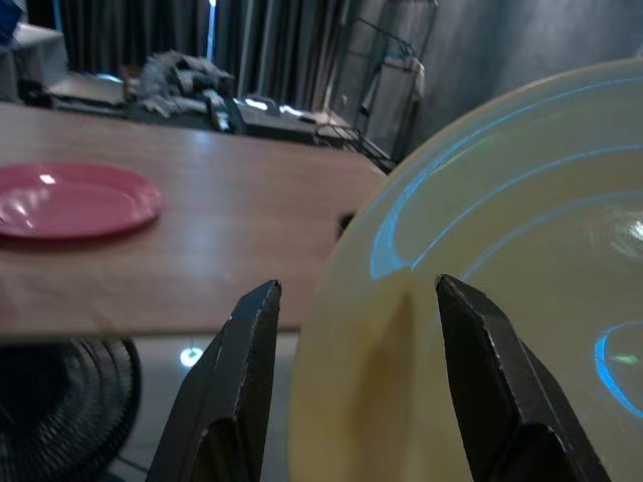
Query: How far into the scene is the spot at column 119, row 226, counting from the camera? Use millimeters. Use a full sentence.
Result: The spot at column 119, row 226 has a depth from the camera of 448 millimeters.
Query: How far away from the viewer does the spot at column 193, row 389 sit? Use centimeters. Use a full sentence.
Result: In this image, the depth of the spot at column 193, row 389 is roughly 7 centimeters.
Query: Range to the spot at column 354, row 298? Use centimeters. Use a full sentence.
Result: In camera coordinates, the spot at column 354, row 298 has a depth of 11 centimeters.
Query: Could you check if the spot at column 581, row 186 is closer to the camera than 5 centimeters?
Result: No.
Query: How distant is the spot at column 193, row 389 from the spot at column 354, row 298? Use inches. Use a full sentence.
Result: The distance separating the spot at column 354, row 298 and the spot at column 193, row 389 is roughly 2 inches.
